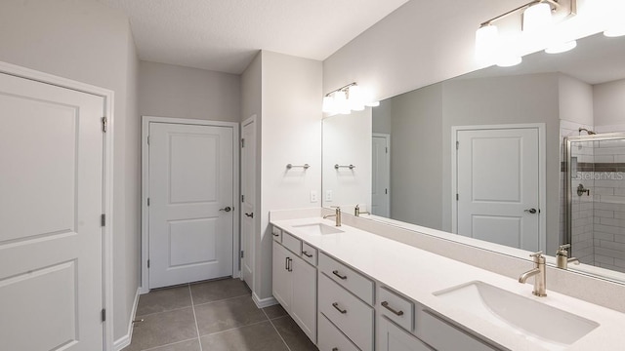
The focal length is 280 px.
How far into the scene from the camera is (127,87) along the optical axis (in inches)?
87.6

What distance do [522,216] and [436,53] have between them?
1.10 m

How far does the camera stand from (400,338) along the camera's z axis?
122cm

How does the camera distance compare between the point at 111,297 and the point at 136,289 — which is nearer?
the point at 111,297

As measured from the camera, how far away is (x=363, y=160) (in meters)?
2.53

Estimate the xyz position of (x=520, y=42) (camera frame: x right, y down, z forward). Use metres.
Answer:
(1.01, -0.65, 1.37)

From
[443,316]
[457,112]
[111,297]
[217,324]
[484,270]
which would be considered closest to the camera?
[443,316]

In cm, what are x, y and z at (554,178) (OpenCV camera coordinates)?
(111, 2, 130)

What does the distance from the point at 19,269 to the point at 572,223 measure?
9.56ft

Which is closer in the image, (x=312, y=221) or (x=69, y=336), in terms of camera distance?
(x=69, y=336)

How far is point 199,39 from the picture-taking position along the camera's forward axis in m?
2.61

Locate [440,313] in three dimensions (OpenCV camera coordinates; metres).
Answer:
(0.47, 0.51, 1.03)

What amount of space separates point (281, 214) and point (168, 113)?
1.79 meters

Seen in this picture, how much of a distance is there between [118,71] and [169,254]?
2.07 m

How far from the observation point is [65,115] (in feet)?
6.03

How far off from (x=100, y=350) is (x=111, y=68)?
2.05 metres

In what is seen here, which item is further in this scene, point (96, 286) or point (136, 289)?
point (136, 289)

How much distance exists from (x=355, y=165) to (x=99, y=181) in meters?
2.04

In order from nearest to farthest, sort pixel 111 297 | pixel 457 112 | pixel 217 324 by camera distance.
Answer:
pixel 457 112 < pixel 111 297 < pixel 217 324

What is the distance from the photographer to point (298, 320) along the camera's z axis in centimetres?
218

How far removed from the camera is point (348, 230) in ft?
8.03

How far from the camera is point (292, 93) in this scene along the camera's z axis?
289 centimetres

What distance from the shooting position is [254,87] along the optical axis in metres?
3.00
